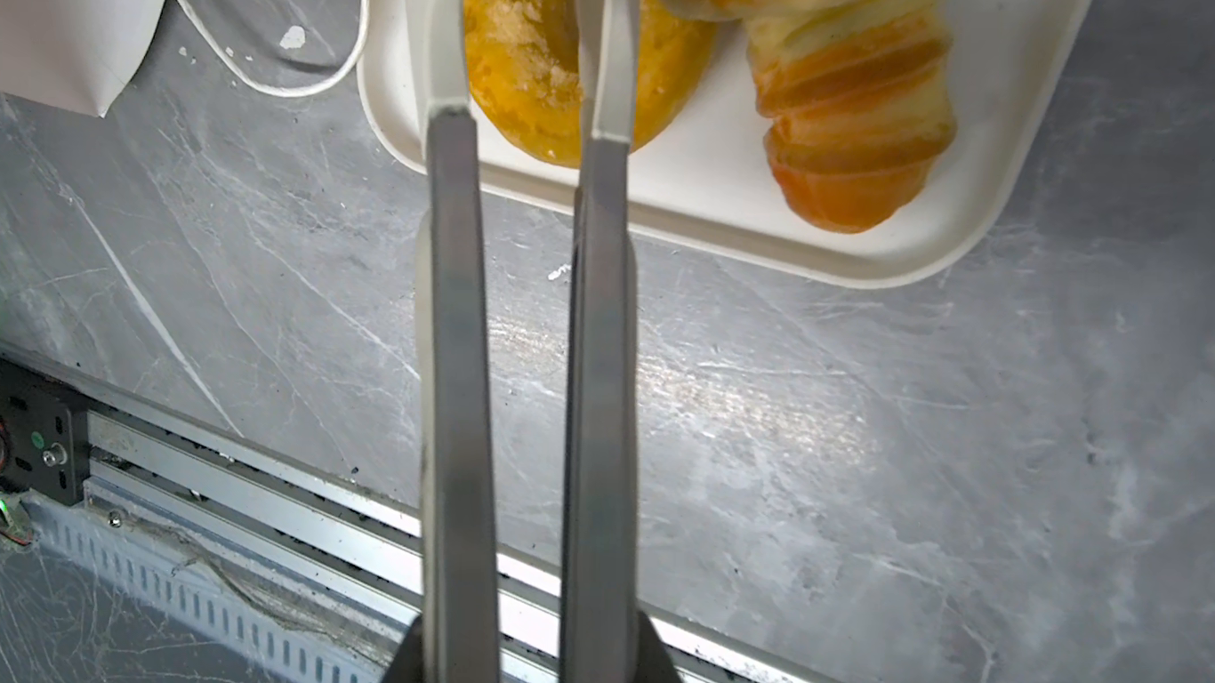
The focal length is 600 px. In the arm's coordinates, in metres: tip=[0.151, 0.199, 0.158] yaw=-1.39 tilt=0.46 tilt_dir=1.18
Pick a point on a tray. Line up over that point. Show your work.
Tray: pixel (1036, 17)
Where the gripper would land: (669, 354)
Gap right in the image: about 0.097 m
Gap up in the image: about 0.106 m
Image right, in the arm's axes = (cos(yaw), sin(yaw)) = (cos(-1.39), sin(-1.39)) = (0.180, -0.984)
Image up, in the arm's axes = (-sin(yaw), cos(yaw)) = (0.984, 0.180)
Move = gap right * image right + gap up * image up = 0.097 * (0.180, -0.984) + 0.106 * (0.984, 0.180) = (0.122, -0.076) m
Target = tip + move = (0.151, 0.199) + (0.122, -0.076) = (0.273, 0.123) m
Length of the move = sqrt(0.122^2 + (-0.076)^2) = 0.144 m
Lined up before the move (within 0.02 m)? 0.144 >= 0.02, so no
